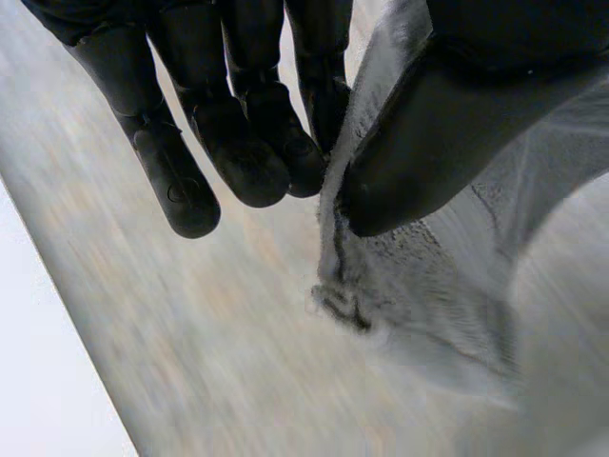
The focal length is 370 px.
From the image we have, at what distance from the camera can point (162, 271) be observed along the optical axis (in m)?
0.504

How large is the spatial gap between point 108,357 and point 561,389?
580 mm

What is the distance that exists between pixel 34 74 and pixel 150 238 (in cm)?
32.8

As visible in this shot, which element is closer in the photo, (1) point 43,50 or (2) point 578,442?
(2) point 578,442

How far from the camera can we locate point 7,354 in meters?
0.442

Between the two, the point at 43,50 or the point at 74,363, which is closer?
the point at 74,363

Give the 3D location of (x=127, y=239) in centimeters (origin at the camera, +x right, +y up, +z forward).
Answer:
(-24.5, -1.1, 51.4)

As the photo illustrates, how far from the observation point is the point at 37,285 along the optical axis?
0.477 meters

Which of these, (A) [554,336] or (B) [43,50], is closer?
(A) [554,336]

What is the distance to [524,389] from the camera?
466 millimetres

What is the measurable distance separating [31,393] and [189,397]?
0.182m

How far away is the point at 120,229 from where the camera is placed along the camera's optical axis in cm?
51.8

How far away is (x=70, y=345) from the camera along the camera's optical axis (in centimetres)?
47.3

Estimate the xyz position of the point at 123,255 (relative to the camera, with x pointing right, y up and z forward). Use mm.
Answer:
(-250, -33, 510)

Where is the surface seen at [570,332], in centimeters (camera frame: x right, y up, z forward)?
(34.4, -13.1, 48.0)

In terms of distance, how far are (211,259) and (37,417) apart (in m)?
0.269

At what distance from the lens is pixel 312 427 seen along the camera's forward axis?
0.461 meters

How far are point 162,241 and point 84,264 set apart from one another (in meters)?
0.111

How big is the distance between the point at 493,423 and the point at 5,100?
0.821m

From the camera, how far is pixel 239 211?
0.517 meters

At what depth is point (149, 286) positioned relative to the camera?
0.500m
